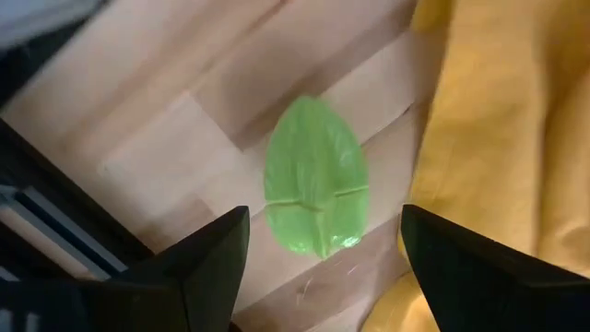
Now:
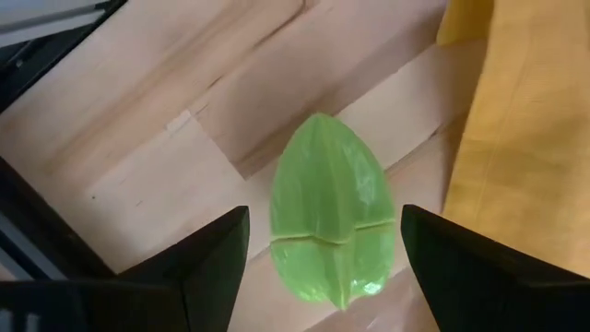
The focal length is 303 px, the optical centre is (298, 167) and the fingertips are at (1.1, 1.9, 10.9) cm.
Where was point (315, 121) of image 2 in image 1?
[300, 105]
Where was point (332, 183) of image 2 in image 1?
[316, 158]
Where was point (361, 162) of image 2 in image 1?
[341, 140]
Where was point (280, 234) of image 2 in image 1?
[273, 200]
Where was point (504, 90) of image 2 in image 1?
[464, 77]
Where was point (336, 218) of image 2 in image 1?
[319, 187]
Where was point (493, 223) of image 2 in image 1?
[455, 189]
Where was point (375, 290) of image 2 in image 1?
[352, 244]
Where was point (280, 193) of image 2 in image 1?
[272, 167]
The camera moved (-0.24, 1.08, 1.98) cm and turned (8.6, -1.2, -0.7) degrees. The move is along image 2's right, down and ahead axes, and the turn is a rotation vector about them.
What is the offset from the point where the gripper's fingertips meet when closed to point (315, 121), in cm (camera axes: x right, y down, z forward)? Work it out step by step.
In image 1: (300, 105)
Lens distortion: small
Without the rotation = (300, 105) rotated by (-8.6, 1.2, 0.7) degrees = (307, 151)
Shift in y = 151 − 121 = 30 px
Pixels from centre = 151 − 167 = -16 px
Depth = (focal length × move down − pixels from centre × move ahead) ÷ shift = (303 × 1.08 − (-16) × 1.98) ÷ 30 = (327.24 − (-31.68)) ÷ 30 = 358.92 ÷ 30 = 12.0 cm
Right of the camera = (x − centre x) × depth ÷ focal length = (315 − 298) × 12.0 ÷ 303 = 0.7 cm
Down from the camera = (y − centre y) × depth ÷ focal length = (121 − 167) × 12.0 ÷ 303 = -1.8 cm
Offset = (right, down, depth) − fingertips = (0.7, -1.8, 12.0) − (1.1, 1.9, 10.9) = (-0.4, -3.7, 1.1) cm
Between the fingers? no
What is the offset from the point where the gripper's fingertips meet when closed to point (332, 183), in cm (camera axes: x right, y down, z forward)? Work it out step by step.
In image 1: (316, 158)
Lens distortion: small
Without the rotation = (316, 158) rotated by (-8.6, 1.2, 0.7) degrees = (322, 204)
Shift in y = 204 − 183 = 21 px
Pixels from centre = 204 − 167 = 37 px
Depth = (focal length × move down − pixels from centre × move ahead) ÷ shift = (303 × 1.08 − 37 × 1.98) ÷ 21 = (327.24 − 73.26) ÷ 21 = 253.98 ÷ 21 = 12.1 cm
Right of the camera = (x − centre x) × depth ÷ focal length = (332 − 298) × 12.1 ÷ 303 = 1.4 cm
Down from the camera = (y − centre y) × depth ÷ focal length = (183 − 167) × 12.1 ÷ 303 = 0.6 cm
Offset = (right, down, depth) − fingertips = (1.4, 0.6, 12.1) − (1.1, 1.9, 10.9) = (0.3, -1.3, 1.2) cm
Between the fingers? no
